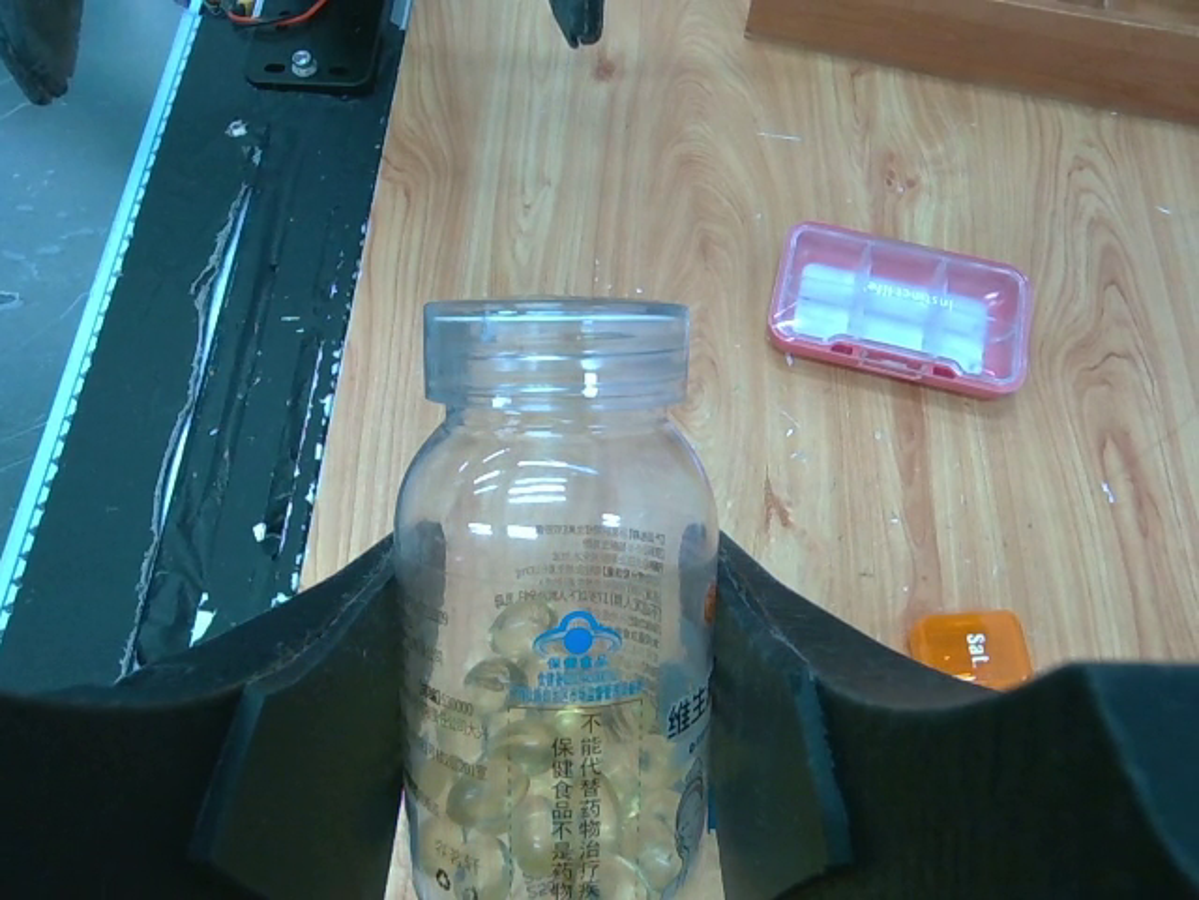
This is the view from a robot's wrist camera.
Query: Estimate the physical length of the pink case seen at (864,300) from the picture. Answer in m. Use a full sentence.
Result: The maximum extent of the pink case seen at (864,300) is roughly 0.116 m.
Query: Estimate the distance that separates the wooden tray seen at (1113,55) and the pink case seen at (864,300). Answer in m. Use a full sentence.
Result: In the real scene, the wooden tray seen at (1113,55) and the pink case seen at (864,300) are separated by 0.194 m, point to point.
